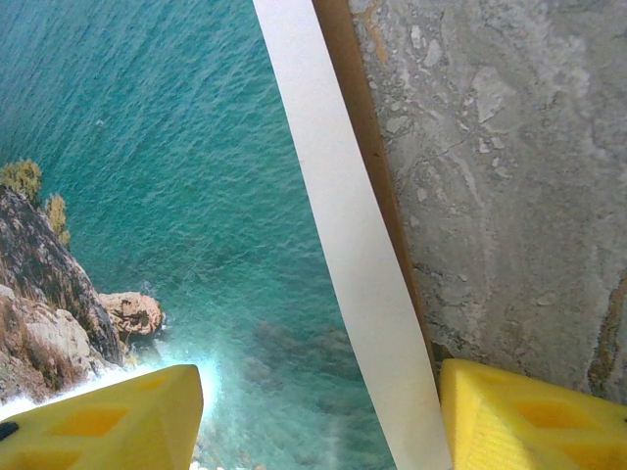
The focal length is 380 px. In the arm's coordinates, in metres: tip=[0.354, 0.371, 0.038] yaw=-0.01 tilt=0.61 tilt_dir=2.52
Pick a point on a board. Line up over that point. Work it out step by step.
Board: at (376, 167)
Going straight down, the gripper lands at: (345, 357)
Gap right in the picture ≈ 0.009 m
Gap up in the picture ≈ 0.051 m
Picture right, in the arm's axes = (cos(yaw), sin(yaw)) = (cos(-0.01), sin(-0.01)) = (1.000, -0.010)
Picture up, in the arm's axes = (-sin(yaw), cos(yaw)) = (0.010, 1.000)
Move = gap right × picture right + gap up × picture up = 0.009 × (1.000, -0.010) + 0.051 × (0.010, 1.000) = (0.010, 0.051) m
Goal = tip + move = (0.354, 0.371) + (0.010, 0.051) = (0.364, 0.422) m
Length of the move = √(0.010² + 0.051²) = 0.052 m
Already lined up (within 0.02 m)? 0.052 ≥ 0.02, so no
